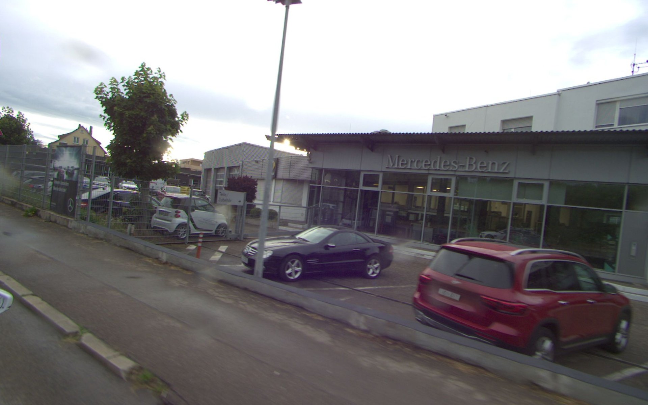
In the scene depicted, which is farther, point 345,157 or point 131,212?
point 345,157

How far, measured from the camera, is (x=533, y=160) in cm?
1366

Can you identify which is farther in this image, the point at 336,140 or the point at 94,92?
the point at 336,140

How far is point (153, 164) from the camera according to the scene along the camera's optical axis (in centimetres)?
1187

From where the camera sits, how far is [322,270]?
8684mm

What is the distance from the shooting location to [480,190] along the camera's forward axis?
596 inches

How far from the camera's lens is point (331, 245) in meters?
8.58

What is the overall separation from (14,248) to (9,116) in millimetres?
26071

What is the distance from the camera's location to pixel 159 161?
11856 millimetres

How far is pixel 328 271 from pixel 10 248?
641 cm

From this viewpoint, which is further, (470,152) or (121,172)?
(470,152)

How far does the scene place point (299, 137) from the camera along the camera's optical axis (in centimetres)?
1768

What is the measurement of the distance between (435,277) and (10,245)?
24.9 feet

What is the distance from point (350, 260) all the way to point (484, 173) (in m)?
8.94

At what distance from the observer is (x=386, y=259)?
9.71 meters

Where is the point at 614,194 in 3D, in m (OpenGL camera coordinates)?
(13.40, 0.76, -15.43)

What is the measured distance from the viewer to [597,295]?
5.38 m

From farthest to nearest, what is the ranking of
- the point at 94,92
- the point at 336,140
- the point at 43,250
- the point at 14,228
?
the point at 336,140 > the point at 94,92 > the point at 14,228 > the point at 43,250

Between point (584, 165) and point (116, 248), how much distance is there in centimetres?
1565

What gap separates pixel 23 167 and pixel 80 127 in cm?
8465

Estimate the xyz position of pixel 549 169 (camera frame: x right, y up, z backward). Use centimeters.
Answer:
(900, 160, -1336)

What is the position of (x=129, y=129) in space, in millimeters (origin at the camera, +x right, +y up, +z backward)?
(-6212, 2505, -10572)

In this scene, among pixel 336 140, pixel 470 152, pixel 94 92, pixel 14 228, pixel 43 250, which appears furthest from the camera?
pixel 336 140
